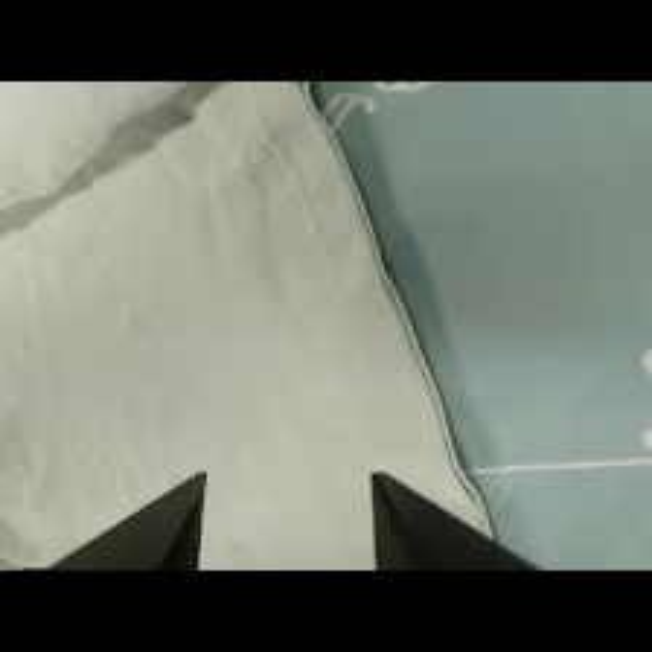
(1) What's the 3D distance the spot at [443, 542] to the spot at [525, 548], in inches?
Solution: My estimate is 3.7 inches.
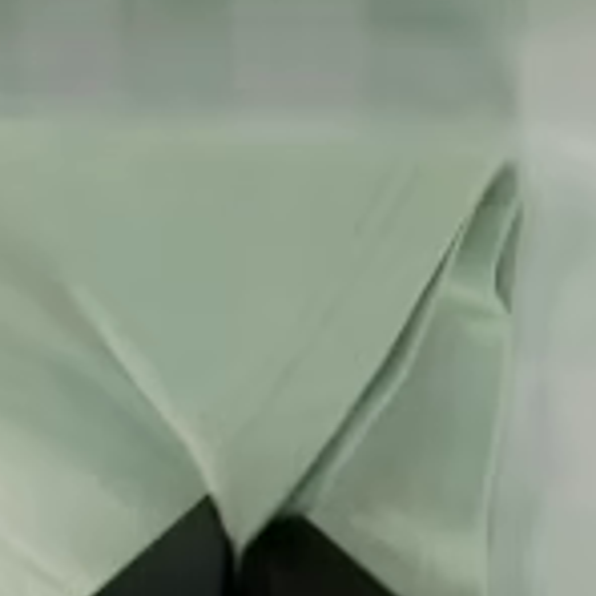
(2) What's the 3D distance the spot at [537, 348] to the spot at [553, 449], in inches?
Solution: My estimate is 1.2 inches.
